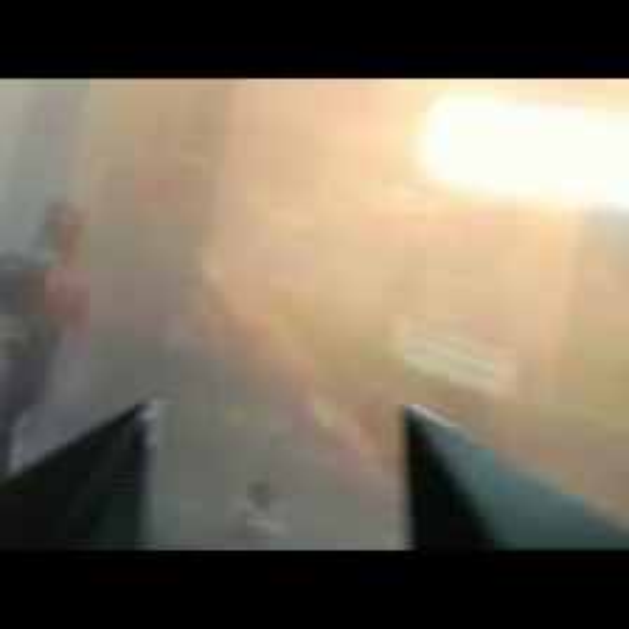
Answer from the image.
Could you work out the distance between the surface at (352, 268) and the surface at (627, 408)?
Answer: roughly 15.8 cm
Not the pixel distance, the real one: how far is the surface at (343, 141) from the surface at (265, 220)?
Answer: roughly 6.5 cm
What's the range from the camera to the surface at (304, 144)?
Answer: roughly 38.2 cm
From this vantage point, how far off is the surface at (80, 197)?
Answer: roughly 41.3 cm
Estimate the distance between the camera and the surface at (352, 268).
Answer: roughly 36.8 cm
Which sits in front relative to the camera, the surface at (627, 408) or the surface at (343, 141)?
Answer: the surface at (627, 408)
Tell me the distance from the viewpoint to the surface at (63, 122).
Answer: roughly 42.5 cm
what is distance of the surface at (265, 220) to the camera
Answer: roughly 38.2 cm
